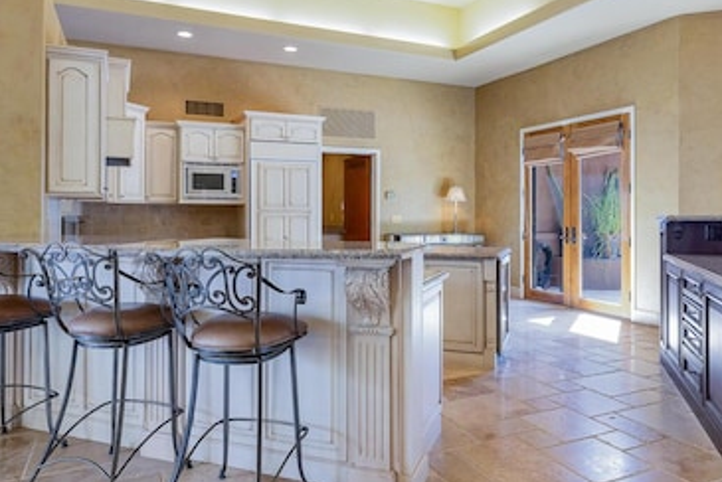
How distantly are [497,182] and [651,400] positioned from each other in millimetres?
4993

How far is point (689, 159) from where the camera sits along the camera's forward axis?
5.25 m

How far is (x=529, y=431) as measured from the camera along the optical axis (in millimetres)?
3009

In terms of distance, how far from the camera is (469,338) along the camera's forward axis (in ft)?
14.2

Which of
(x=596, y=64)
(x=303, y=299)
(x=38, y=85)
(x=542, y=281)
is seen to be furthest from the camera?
(x=542, y=281)

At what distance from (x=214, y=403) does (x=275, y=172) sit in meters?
4.23

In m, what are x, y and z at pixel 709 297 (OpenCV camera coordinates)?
(1.93, 0.31, 2.84)

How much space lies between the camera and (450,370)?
424 cm

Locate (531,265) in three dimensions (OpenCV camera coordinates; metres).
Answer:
(2.52, 0.35, 7.64)

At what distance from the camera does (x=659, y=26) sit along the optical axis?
213 inches

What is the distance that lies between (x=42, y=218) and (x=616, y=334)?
5185 millimetres

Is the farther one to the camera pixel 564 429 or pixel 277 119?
pixel 277 119

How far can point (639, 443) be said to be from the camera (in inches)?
111

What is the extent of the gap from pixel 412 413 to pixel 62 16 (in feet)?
17.7

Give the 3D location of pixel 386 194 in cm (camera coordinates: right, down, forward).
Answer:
(41, -72, 789)

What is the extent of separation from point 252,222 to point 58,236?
242cm

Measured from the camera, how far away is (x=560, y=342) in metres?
5.06

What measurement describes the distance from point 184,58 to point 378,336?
5.65 meters

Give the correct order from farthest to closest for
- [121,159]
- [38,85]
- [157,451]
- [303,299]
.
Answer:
[121,159]
[38,85]
[157,451]
[303,299]

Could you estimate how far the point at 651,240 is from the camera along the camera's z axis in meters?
5.69

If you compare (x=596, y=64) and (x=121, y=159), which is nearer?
(x=121, y=159)

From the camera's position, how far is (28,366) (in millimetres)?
3178

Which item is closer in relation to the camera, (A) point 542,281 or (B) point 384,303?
(B) point 384,303
